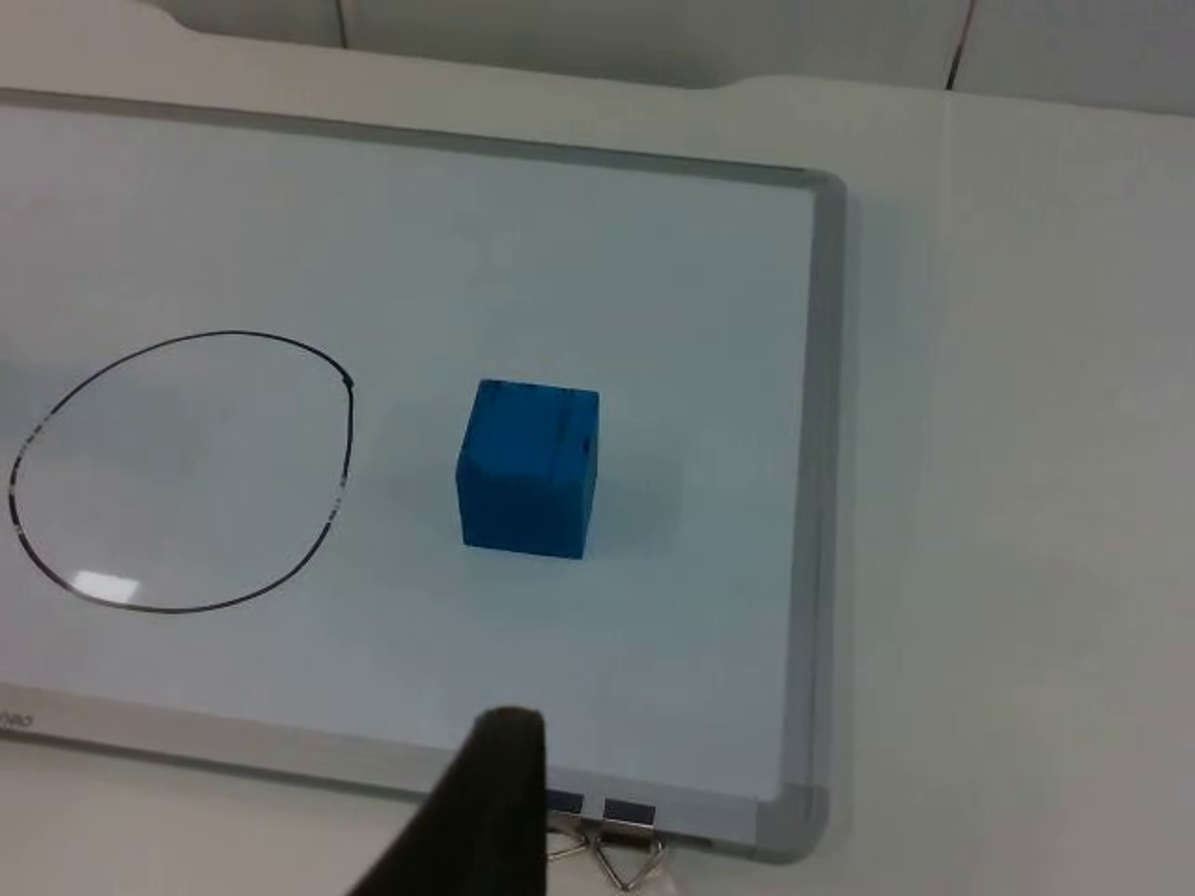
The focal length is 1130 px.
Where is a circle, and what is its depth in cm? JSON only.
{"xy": [187, 471], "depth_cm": 49.9}
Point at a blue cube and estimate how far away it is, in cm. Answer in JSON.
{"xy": [531, 467], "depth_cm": 43.4}
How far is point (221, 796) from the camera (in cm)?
40.8
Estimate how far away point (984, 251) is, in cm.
60.6
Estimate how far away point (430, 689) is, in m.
0.431
